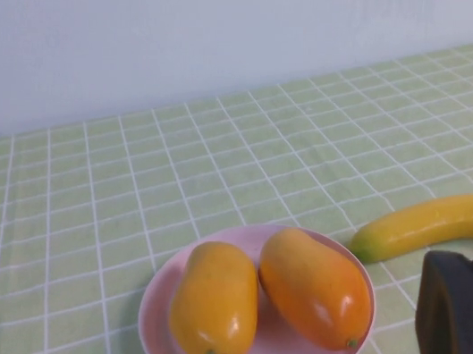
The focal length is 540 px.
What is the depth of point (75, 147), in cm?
72.9
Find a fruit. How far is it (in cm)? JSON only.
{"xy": [316, 288], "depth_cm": 38.8}
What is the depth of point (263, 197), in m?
0.589
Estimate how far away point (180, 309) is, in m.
0.388
